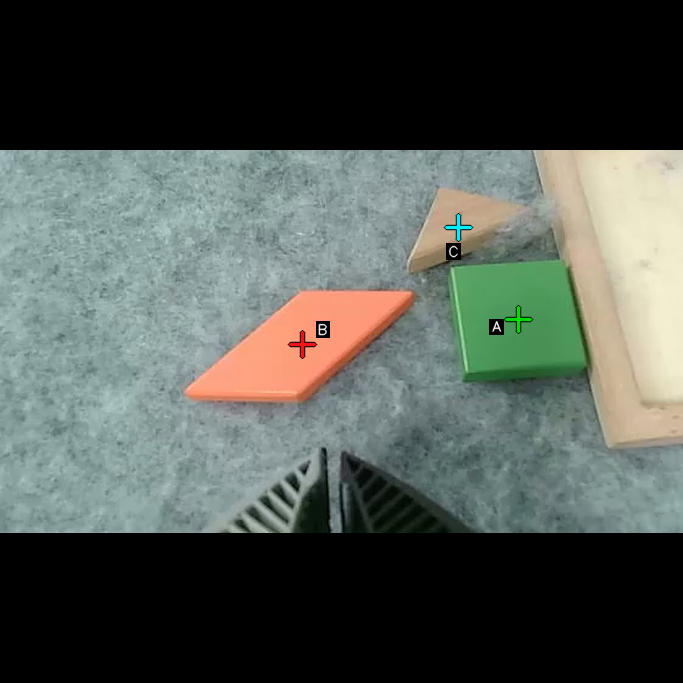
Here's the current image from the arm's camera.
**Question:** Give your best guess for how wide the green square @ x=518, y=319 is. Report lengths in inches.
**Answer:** The green square @ x=518, y=319: about 1.3 inches.

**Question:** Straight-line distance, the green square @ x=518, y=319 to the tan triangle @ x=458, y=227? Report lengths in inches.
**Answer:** Close to 1.5 inches.

